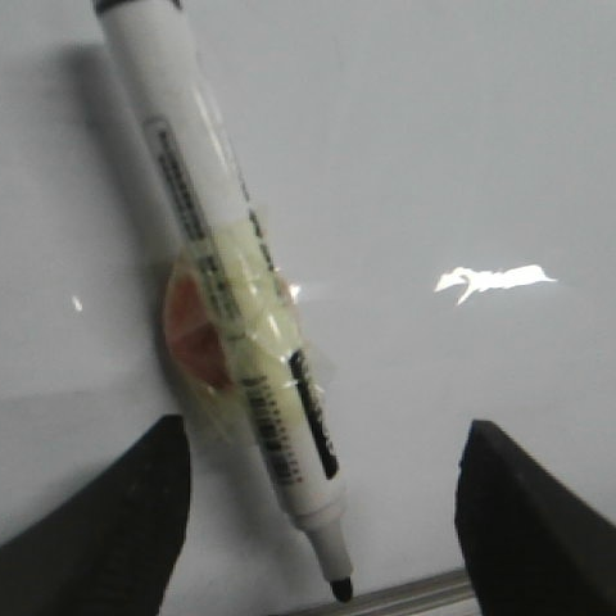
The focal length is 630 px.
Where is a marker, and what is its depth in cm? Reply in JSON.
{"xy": [148, 35], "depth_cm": 12.0}
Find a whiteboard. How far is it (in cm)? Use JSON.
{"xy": [420, 140], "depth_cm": 15.9}
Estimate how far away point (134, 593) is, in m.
0.081
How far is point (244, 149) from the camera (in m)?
0.143
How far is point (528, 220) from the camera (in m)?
0.175
